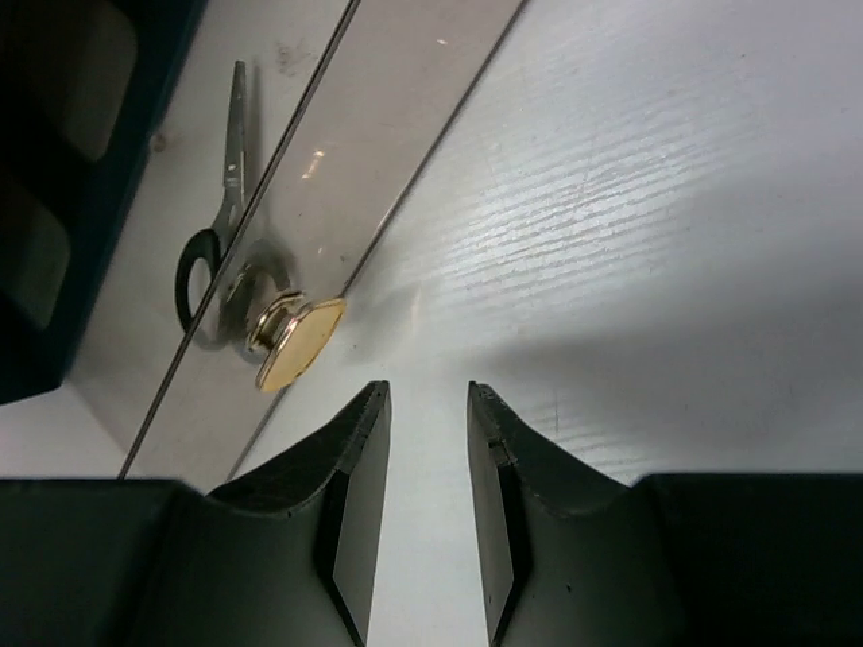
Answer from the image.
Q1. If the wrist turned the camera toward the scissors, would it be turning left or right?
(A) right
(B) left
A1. B

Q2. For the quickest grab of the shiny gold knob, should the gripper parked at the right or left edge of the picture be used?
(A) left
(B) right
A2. A

